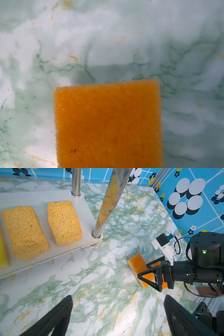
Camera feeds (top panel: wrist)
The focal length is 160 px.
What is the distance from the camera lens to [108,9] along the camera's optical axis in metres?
0.12

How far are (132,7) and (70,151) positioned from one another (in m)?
0.10

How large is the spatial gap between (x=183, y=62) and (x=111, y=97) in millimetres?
52

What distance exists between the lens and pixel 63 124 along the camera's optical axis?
0.293ft

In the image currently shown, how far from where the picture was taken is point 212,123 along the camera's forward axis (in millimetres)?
106

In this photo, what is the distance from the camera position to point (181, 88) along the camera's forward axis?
111 mm

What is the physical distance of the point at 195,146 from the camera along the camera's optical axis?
0.352ft

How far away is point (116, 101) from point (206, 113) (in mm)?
56

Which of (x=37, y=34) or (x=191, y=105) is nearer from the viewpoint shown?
(x=191, y=105)

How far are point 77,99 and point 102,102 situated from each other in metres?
0.01

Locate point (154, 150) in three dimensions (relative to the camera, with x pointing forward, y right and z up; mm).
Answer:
(90, 23, -35)

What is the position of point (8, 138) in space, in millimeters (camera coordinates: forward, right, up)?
(142, -107, -53)

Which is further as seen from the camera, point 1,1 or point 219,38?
point 1,1

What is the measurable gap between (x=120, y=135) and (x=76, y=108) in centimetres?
2.9

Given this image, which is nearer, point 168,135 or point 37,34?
point 168,135

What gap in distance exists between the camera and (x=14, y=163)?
0.14m

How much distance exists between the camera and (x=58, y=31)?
13.4 centimetres

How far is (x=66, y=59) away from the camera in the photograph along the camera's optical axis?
131mm

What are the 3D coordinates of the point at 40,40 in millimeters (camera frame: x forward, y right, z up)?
(137, -64, 37)

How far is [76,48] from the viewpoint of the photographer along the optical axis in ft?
0.42

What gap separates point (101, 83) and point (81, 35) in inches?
1.57
